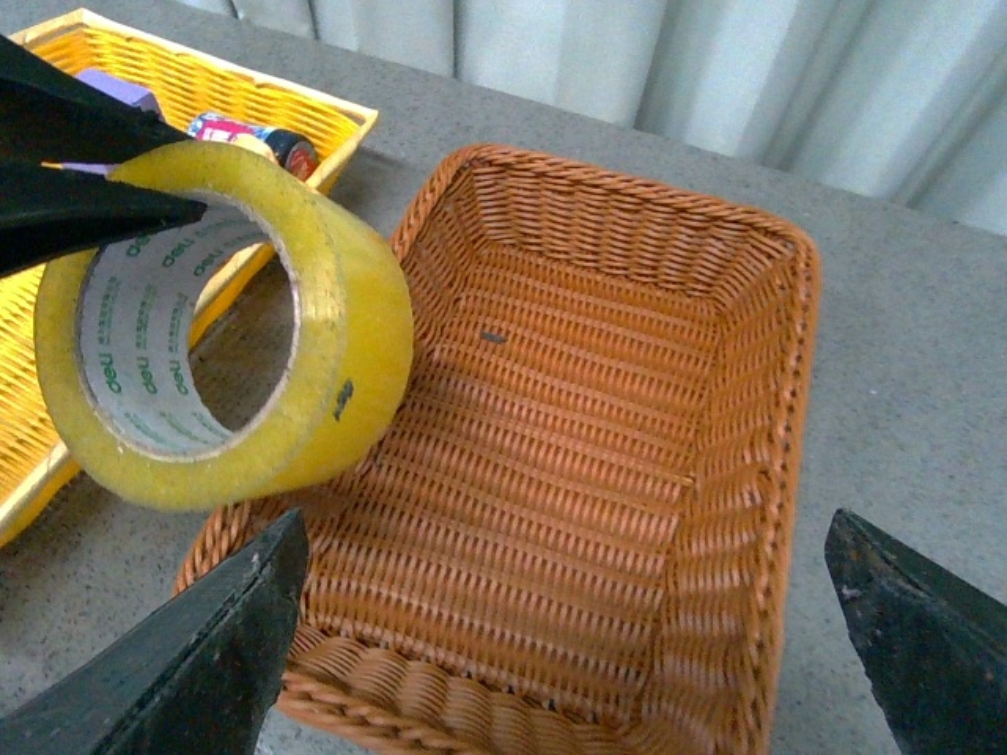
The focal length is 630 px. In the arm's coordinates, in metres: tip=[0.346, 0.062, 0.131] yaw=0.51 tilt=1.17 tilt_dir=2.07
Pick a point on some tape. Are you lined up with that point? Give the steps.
Tape: at (339, 337)
Spot straight below the gripper: (509, 721)
Offset right in the image ≈ -0.053 m
Offset up in the image ≈ 0.070 m
Image right, in the arm's axes = (cos(yaw), sin(yaw)) = (cos(0.51), sin(0.51)) = (0.873, 0.488)
Image up, in the arm's axes = (-sin(yaw), cos(yaw)) = (-0.488, 0.873)
Move = offset right · image right + offset up · image up = -0.053 · (0.873, 0.488) + 0.070 · (-0.488, 0.873) = (-0.080, 0.035) m
Target = tip + move = (0.346, 0.062) + (-0.080, 0.035) = (0.266, 0.097) m
Distance to move = √((-0.080)² + 0.035²) = 0.087 m
Lined up (within 0.02 m)? 0.087 ≥ 0.02, so no
